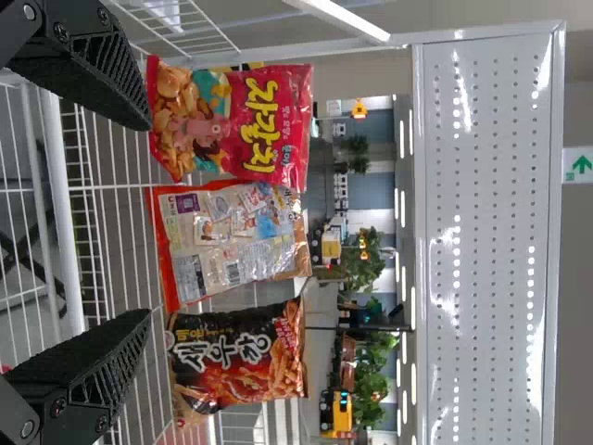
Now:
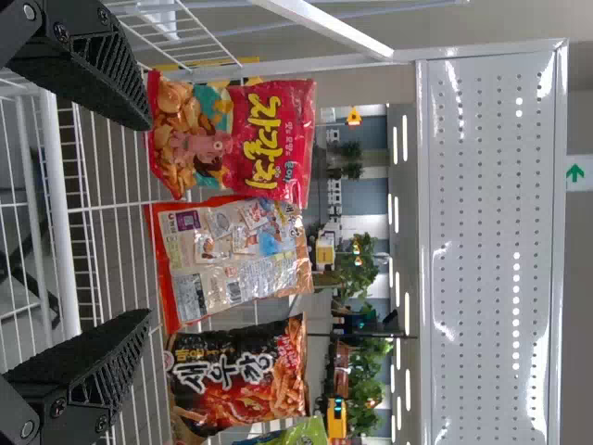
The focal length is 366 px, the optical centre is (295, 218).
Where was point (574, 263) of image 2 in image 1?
[580, 256]
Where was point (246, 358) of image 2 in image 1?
[245, 338]
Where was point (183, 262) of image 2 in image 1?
[183, 244]
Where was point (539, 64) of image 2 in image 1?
[536, 47]
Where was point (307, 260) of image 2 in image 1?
[305, 244]
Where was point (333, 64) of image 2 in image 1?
[330, 49]
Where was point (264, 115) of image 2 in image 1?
[261, 99]
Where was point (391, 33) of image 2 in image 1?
[395, 23]
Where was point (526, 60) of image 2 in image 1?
[523, 43]
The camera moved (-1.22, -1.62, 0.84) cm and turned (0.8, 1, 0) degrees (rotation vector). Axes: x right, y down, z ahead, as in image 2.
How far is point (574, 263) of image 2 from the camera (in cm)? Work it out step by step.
Match in image 1: (580, 256)
Lens distortion: small
Corrected for the turn = (580, 256) rotated by (-0.8, -1, 0) degrees = (570, 261)
Shift in x = 570 - 574 = -4 px, too small to triangulate
Depth ≈ 224.2 cm
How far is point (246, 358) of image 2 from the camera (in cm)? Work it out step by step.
Match in image 1: (245, 338)
Lens distortion: small
Corrected for the turn = (245, 338) rotated by (-0.8, -1, 0) degrees = (238, 344)
Shift in y = 344 - 358 = -14 px
Pixels from centre = 344 - 218 = 126 px
Depth = (focal length · move down - pixels from centre · move ahead) / shift = (366 · (-1.62) - 126 · 0.84) / (-14) = (-592.92 - 105.84) / (-14) = -698.76 / (-14) = 49.9 cm
